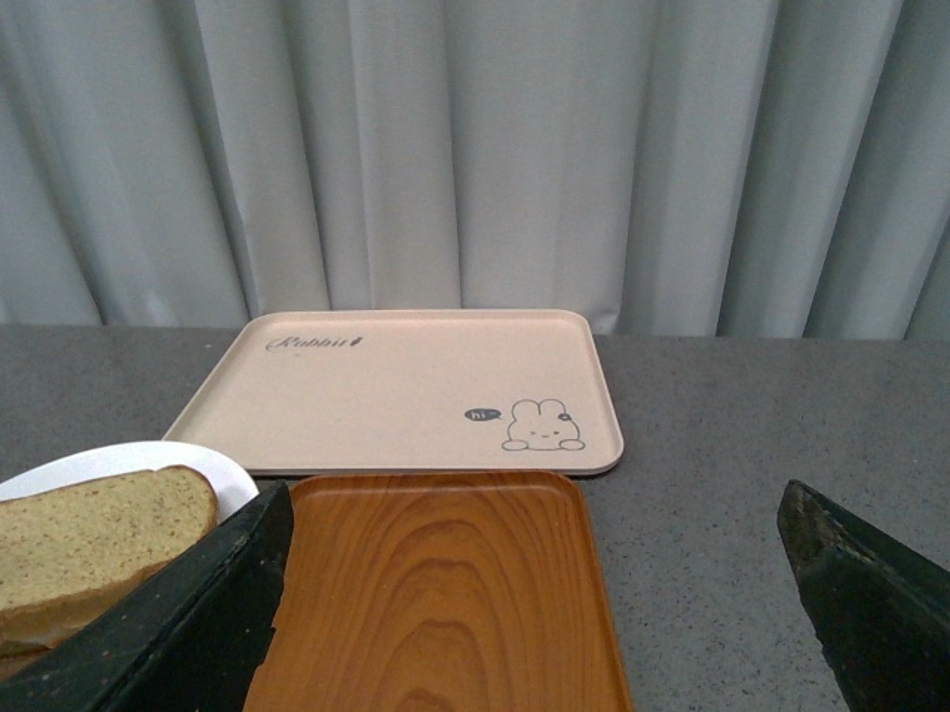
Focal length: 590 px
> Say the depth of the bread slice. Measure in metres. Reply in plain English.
I'd say 0.313 metres.
